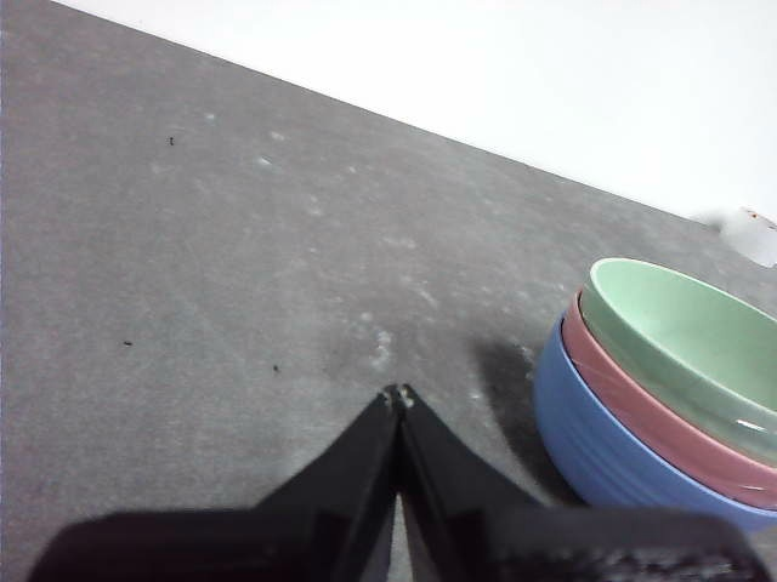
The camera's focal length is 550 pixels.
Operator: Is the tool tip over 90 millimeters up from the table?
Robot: yes
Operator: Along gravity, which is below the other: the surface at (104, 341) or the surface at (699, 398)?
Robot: surface at (104, 341)
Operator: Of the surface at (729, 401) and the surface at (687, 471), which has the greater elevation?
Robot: surface at (729, 401)
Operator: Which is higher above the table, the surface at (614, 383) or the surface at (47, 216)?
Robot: surface at (614, 383)
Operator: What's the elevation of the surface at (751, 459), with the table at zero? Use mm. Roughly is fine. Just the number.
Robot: 97
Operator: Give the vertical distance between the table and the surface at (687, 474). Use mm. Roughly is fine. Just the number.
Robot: 76
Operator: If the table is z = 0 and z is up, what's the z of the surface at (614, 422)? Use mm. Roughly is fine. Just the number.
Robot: 77
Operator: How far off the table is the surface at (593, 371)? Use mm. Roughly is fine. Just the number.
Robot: 87
